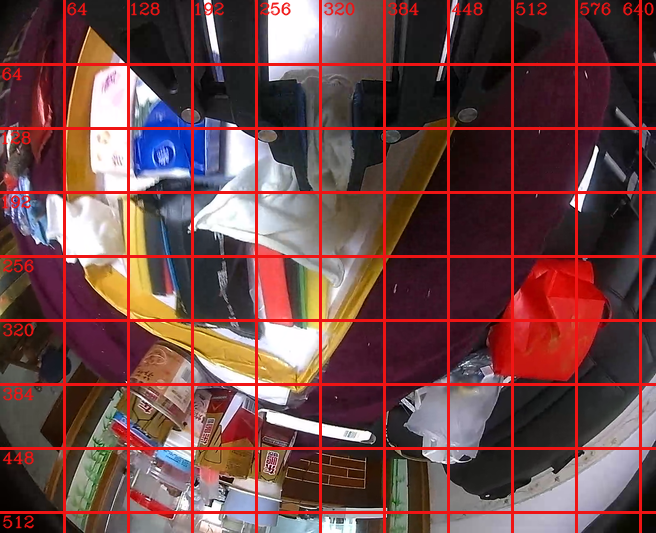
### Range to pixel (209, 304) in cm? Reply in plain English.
Along the camera's viewing axis, pixel (209, 304) is 13.7 cm out.

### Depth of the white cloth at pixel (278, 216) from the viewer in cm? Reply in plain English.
Measured from the camera, the white cloth at pixel (278, 216) is 11.0 cm away.

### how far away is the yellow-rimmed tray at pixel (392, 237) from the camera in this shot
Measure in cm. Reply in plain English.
Seen from the camera, the yellow-rimmed tray at pixel (392, 237) lies at a depth of 10.5 cm.

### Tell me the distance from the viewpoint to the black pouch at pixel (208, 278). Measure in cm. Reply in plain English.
The distance from the camera to the black pouch at pixel (208, 278) is 12.8 cm.

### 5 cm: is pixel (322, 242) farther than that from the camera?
yep

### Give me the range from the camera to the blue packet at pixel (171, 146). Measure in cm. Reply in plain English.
The blue packet at pixel (171, 146) lies at roughly 10.5 cm from the camera.

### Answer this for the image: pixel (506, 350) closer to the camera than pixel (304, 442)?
nope

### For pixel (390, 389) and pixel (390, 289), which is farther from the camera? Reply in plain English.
Comparing how far pixel (390, 389) and pixel (390, 289) are from the camera, the farther is pixel (390, 389).

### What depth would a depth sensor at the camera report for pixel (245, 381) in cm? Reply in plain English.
Pixel (245, 381) is at a depth of 23.6 cm.

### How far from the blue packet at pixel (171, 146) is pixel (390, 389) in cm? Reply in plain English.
Straight-line distance, pixel (390, 389) to the blue packet at pixel (171, 146): 25.2 cm.

